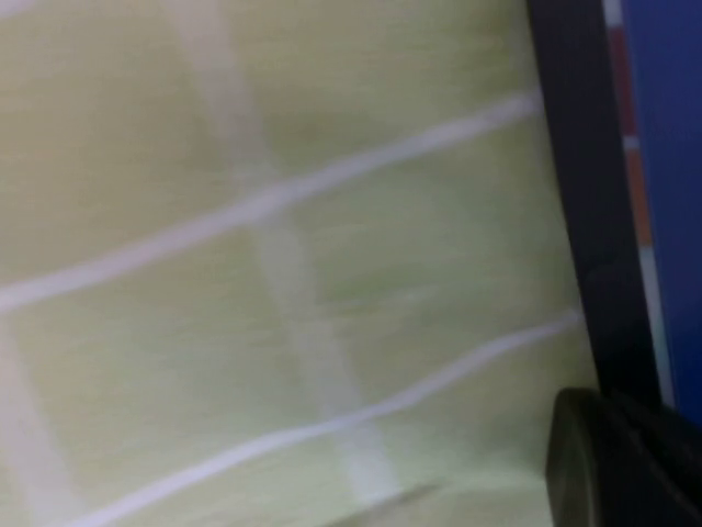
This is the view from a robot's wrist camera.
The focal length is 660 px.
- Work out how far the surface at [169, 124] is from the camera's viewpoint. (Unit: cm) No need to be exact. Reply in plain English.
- The distance between the lens and the surface at [169, 124] is 12 centimetres.
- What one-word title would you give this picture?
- Checkered
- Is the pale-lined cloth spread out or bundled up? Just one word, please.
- Spread
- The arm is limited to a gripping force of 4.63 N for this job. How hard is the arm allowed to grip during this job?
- It may grip with a force of up to 4.63 N.
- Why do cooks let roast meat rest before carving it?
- To keep it juicy
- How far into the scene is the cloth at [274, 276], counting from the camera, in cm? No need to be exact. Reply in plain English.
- The camera depth at the cloth at [274, 276] is 13 centimetres.
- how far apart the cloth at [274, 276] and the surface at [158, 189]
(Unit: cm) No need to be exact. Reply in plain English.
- The Euclidean distance from the cloth at [274, 276] to the surface at [158, 189] measures 3 centimetres.
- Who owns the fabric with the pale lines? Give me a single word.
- Unknown
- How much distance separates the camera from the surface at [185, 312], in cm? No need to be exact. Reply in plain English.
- The camera is separated from the surface at [185, 312] by 13 centimetres.
